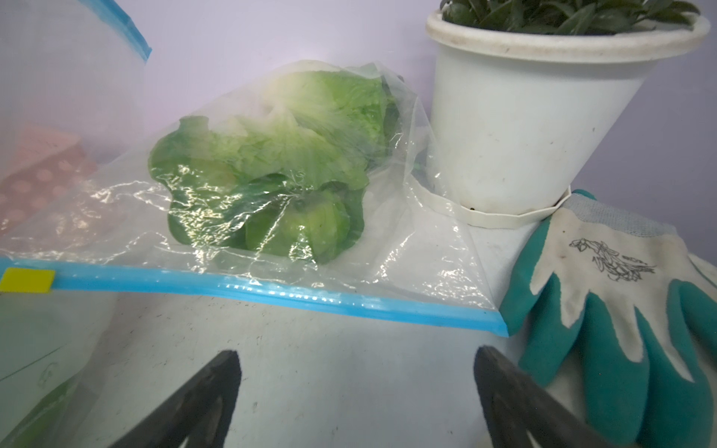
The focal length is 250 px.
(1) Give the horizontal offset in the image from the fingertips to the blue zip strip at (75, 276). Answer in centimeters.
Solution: Left by 13.0 cm.
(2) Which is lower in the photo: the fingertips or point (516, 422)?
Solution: Point (516, 422).
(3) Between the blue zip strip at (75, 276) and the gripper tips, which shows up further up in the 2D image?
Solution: The blue zip strip at (75, 276).
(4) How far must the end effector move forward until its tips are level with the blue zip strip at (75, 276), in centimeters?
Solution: Approx. 3.0 cm.
